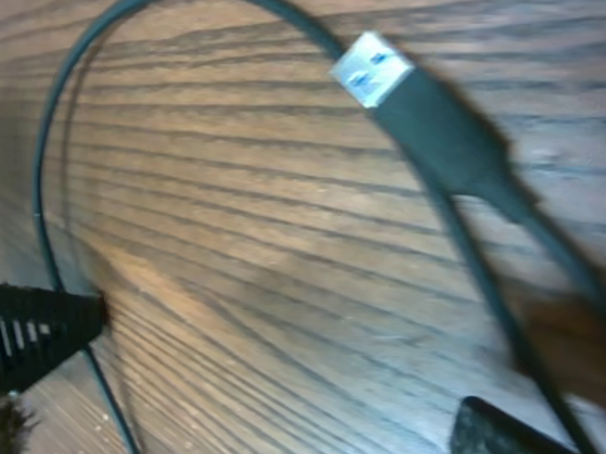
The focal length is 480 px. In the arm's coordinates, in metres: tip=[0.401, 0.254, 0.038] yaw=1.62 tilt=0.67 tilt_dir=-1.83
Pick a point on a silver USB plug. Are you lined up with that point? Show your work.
Silver USB plug: at (370, 70)
Where the gripper would land, going straight down: (344, 339)
Error right in the picture ~ 0.006 m
Error up in the picture ~ 0.068 m
Picture right, in the arm's axes = (cos(yaw), sin(yaw)) = (cos(1.62), sin(1.62)) = (-0.049, 0.999)
Picture up, in the arm's axes = (-sin(yaw), cos(yaw)) = (-0.999, -0.049)
Move = error right * picture right + error up * picture up = 0.006 * (-0.049, 0.999) + 0.068 * (-0.999, -0.049) = (-0.068, 0.003) m
Target = tip + move = (0.401, 0.254) + (-0.068, 0.003) = (0.333, 0.257) m
Distance to move = sqrt((-0.068)**2 + 0.003**2) = 0.068 m
Lined up (within 0.02 m)? 0.068 >= 0.02, so no
